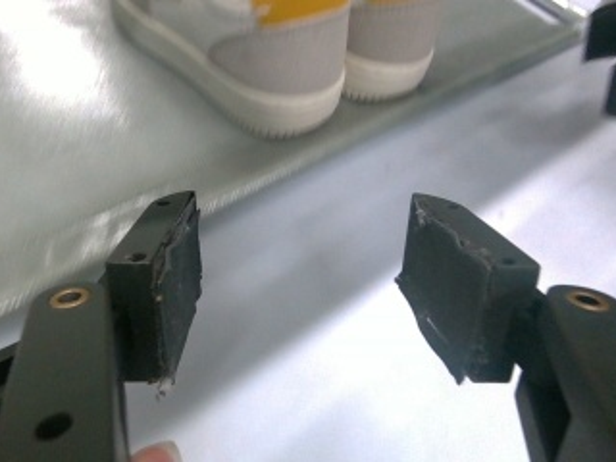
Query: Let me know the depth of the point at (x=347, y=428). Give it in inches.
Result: It's 5.4 inches away.
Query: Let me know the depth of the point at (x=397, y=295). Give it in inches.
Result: It's 6.6 inches away.
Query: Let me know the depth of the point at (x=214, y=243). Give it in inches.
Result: It's 6.4 inches away.
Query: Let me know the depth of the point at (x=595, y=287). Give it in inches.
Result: It's 7.6 inches away.
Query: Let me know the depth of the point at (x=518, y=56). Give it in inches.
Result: It's 11.0 inches away.
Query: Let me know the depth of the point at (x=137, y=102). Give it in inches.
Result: It's 7.7 inches away.
